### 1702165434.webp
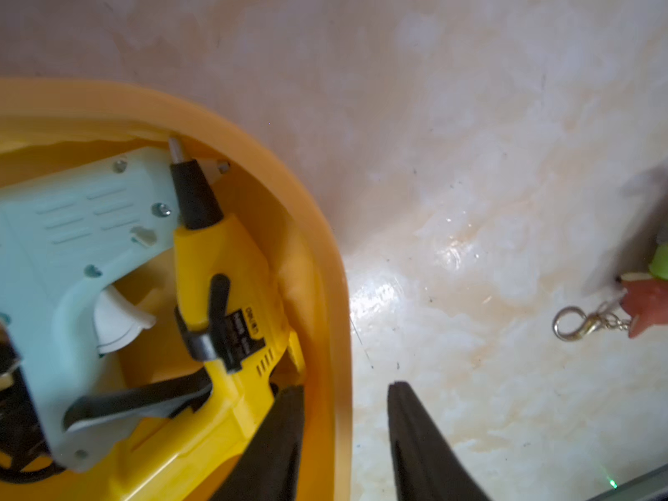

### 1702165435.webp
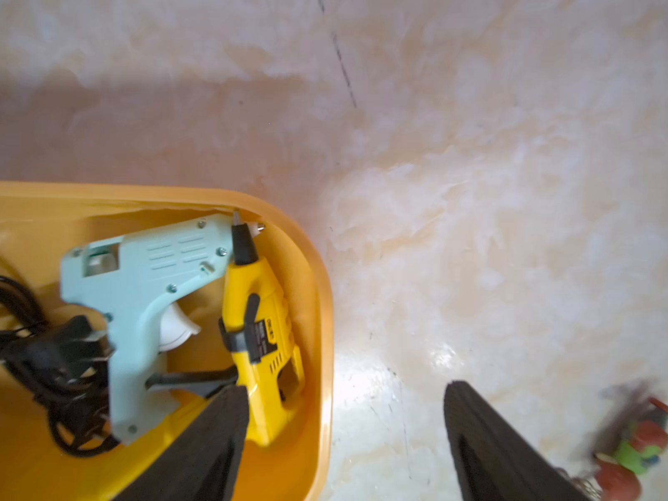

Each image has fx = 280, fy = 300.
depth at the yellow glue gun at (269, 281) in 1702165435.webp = 16 cm.
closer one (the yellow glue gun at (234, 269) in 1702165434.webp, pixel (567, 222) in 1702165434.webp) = The yellow glue gun at (234, 269) in 1702165434.webp.
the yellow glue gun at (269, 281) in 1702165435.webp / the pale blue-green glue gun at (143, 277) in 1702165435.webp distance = 7 cm.
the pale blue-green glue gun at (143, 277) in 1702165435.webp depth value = 16 cm.
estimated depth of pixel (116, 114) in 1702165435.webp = 18 cm.
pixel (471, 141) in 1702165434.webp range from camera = 13 cm.
